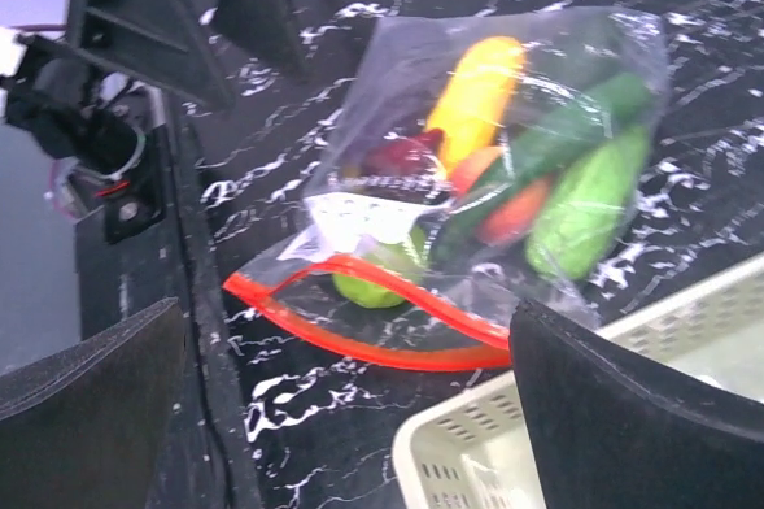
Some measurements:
For the fingers to line up with the green round fruit, the hand should shift 1.1 inches right.
Measured sideways from the fingers, the position of the bag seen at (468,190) is 2.8 inches right.
The forward distance from the fingertips along the tool axis to the bag is 6.0 inches.
